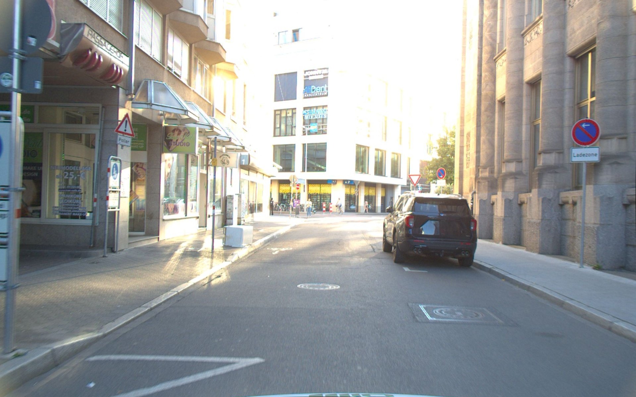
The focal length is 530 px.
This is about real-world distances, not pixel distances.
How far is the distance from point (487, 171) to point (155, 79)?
1357 cm

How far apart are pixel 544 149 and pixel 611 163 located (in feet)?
12.1

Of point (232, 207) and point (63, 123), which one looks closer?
point (63, 123)

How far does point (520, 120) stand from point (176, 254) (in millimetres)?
12230

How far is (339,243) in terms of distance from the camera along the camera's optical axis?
1856 centimetres

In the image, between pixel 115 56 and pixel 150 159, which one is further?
pixel 150 159

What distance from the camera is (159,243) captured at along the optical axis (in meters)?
15.2

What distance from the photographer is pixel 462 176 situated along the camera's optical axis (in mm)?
25622

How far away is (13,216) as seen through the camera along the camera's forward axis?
492cm

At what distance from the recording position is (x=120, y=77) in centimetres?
1199

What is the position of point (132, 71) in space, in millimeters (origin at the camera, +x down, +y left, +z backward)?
(-2975, 4804, -13440)

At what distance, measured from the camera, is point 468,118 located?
25008mm

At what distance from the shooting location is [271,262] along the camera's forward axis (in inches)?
516

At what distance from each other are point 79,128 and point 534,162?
46.8ft

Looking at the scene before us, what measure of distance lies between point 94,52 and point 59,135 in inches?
150

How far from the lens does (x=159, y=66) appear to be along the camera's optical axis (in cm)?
1576

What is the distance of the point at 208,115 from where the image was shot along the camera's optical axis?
1822cm

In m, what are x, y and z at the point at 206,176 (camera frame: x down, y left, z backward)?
(-0.74, 4.88, -22.36)

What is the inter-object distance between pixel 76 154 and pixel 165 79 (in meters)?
3.52

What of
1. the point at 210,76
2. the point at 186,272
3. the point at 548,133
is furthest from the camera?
the point at 210,76

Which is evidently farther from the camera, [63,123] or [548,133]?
[548,133]

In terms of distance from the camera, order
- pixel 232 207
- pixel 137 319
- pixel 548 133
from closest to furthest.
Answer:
1. pixel 137 319
2. pixel 548 133
3. pixel 232 207

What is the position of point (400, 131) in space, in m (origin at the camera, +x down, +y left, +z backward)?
(-8.78, -11.18, -76.95)
